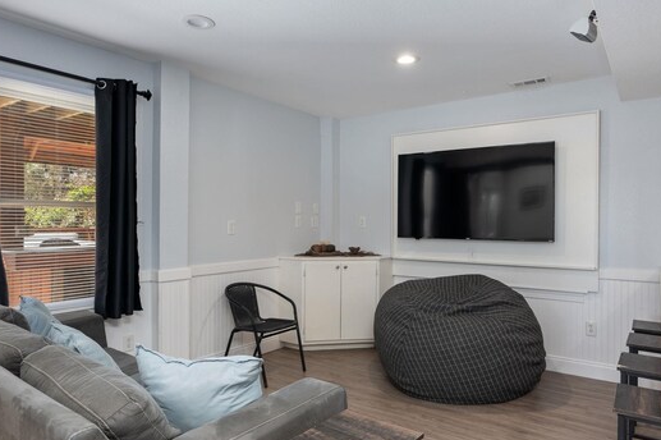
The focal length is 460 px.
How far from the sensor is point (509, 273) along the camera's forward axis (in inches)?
163

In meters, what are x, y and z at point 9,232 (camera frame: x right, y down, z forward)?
(-1.91, 0.07, 2.83)

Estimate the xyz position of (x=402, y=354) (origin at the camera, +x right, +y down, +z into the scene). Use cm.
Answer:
(53, 99, 338)

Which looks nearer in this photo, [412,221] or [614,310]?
[614,310]

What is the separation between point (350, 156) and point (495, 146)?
1.68 m

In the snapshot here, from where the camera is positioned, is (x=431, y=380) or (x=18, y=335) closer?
(x=18, y=335)

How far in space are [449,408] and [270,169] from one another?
108 inches

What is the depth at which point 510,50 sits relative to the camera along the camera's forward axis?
121 inches

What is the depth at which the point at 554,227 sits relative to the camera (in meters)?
3.89

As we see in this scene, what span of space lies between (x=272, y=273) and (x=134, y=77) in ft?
7.23

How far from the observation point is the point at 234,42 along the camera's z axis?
10.0 feet

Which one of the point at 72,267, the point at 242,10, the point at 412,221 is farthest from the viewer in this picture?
the point at 412,221

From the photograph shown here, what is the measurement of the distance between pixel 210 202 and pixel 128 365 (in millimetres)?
1712

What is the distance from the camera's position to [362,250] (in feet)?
16.9

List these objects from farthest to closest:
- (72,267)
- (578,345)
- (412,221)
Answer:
(412,221) > (578,345) > (72,267)

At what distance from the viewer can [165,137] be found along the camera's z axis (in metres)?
3.51

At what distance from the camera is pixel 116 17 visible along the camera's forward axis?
2715 millimetres

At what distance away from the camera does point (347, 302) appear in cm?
461

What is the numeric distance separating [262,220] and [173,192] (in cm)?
116

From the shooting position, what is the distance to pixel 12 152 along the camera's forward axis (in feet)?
9.31

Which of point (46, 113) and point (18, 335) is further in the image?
point (46, 113)

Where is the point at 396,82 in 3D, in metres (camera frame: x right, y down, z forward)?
(0.57, -1.18, 3.88)

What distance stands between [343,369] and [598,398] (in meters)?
1.99
